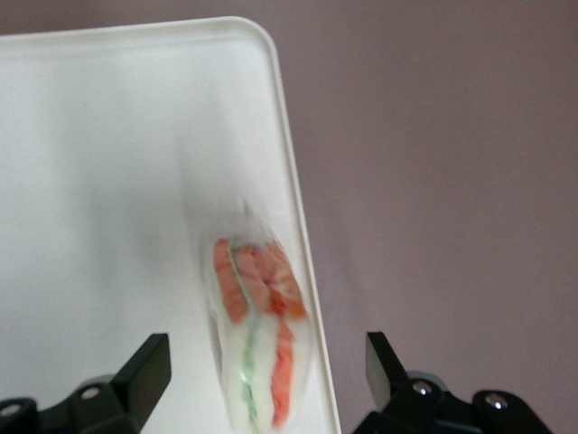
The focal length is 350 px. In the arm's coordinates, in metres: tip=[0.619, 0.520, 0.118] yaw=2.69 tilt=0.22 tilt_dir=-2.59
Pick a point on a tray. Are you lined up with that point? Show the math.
Tray: at (141, 131)
Going straight down, the gripper lands at: (265, 304)
Gap right in the image ≈ -0.095 m
Gap up in the image ≈ 0.130 m
Image right, in the arm's axes = (cos(yaw), sin(yaw)) = (cos(2.69), sin(2.69)) = (-0.900, 0.436)
Image up, in the arm's axes = (-sin(yaw), cos(yaw)) = (-0.436, -0.900)
Move = gap right * image right + gap up * image up = -0.095 * (-0.900, 0.436) + 0.130 * (-0.436, -0.900) = (0.029, -0.158) m
Target = tip + move = (0.619, 0.520) + (0.029, -0.158) = (0.648, 0.362) m
Length of the move = sqrt(0.029^2 + (-0.158)^2) = 0.161 m
Lined up (within 0.02 m)? 0.161 >= 0.02, so no
